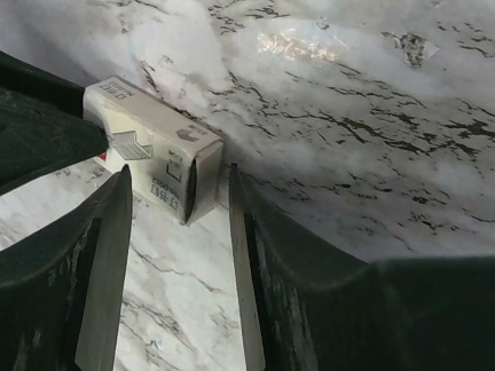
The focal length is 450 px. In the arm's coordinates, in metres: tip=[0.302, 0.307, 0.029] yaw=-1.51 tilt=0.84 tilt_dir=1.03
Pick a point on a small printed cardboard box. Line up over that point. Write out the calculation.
Small printed cardboard box: pixel (171, 154)
Spot straight below the gripper: (180, 182)
Gap right in the picture ≈ -0.002 m
Gap up in the picture ≈ 0.010 m
Picture right, in the arm's axes = (cos(yaw), sin(yaw)) = (cos(-1.51), sin(-1.51)) = (0.061, -0.998)
Picture up, in the arm's axes = (-sin(yaw), cos(yaw)) = (0.998, 0.061)
Move = gap right × picture right + gap up × picture up = -0.002 × (0.061, -0.998) + 0.010 × (0.998, 0.061) = (0.010, 0.003) m
Goal = tip + move = (0.302, 0.307) + (0.010, 0.003) = (0.312, 0.310) m
Length of the move = √(0.010² + 0.003²) = 0.010 m
Lined up to begin with (within 0.02 m)? 0.010 < 0.02, so yes
